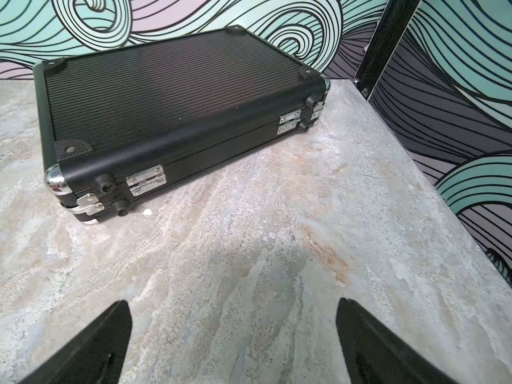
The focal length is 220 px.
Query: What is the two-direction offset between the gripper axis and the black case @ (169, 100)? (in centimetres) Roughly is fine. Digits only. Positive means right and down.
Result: (-6, -7)
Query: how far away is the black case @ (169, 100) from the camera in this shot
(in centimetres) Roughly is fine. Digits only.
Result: 22
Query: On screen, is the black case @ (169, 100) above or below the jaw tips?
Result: Above
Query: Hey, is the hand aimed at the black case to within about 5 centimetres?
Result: No
